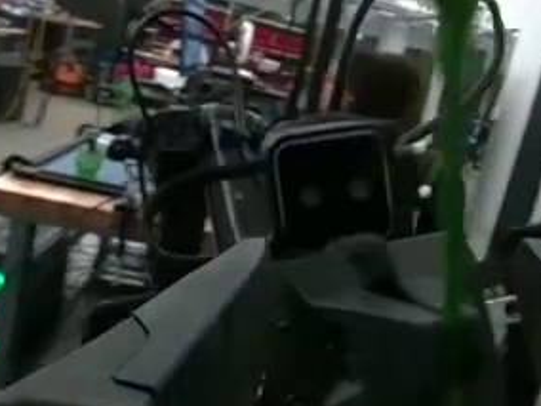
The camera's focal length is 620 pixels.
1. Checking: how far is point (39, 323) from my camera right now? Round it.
Approximately 208 centimeters.
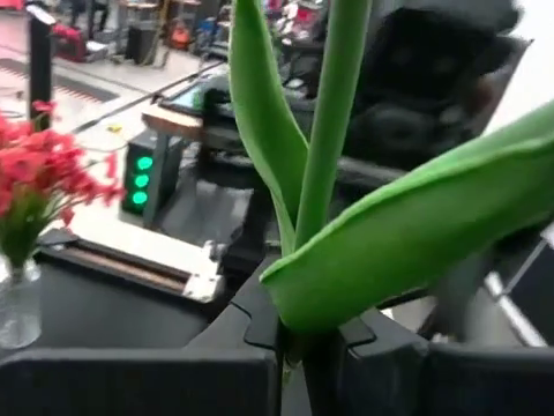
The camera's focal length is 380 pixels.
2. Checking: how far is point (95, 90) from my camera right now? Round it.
Approximately 419 centimeters.
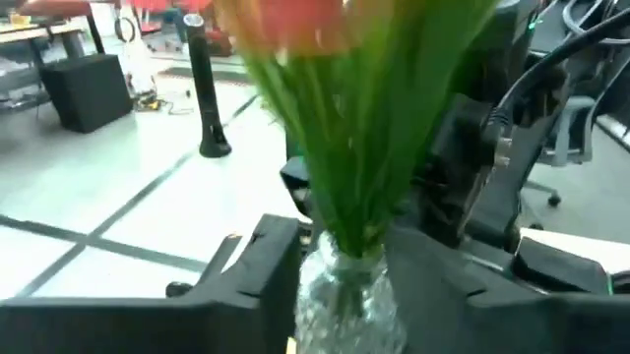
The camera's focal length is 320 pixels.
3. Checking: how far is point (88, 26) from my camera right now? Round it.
Approximately 304 centimeters.
